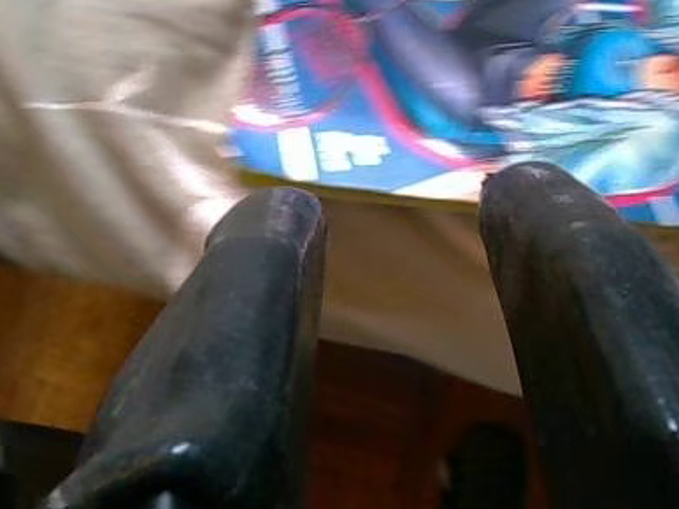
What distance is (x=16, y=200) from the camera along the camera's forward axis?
0.306m

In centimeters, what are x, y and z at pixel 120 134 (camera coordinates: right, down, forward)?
(-8.7, -4.8, 28.0)

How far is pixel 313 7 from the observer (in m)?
0.254

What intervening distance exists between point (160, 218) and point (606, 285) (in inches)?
9.57

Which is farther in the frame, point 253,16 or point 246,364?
point 253,16

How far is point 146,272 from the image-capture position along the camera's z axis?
0.971 feet

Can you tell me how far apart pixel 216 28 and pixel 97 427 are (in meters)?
0.236

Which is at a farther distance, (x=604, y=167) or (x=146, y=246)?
(x=146, y=246)

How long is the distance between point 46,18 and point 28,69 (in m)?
0.021

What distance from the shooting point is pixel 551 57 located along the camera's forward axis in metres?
0.236

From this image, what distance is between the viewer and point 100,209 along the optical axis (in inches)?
11.55

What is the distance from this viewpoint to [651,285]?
6.4cm

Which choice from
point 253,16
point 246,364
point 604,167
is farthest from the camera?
point 253,16

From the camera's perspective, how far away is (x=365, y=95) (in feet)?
0.810

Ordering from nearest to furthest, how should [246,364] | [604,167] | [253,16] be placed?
[246,364]
[604,167]
[253,16]

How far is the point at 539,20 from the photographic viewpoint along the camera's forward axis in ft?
0.782

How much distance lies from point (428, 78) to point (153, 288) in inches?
5.63

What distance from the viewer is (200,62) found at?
0.273m

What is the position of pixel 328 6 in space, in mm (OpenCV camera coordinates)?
(-5, -92, 253)

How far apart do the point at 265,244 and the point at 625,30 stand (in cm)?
20.7

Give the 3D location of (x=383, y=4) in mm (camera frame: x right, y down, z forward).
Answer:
(15, -92, 250)

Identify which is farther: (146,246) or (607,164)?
(146,246)

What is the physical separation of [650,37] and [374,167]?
107 millimetres
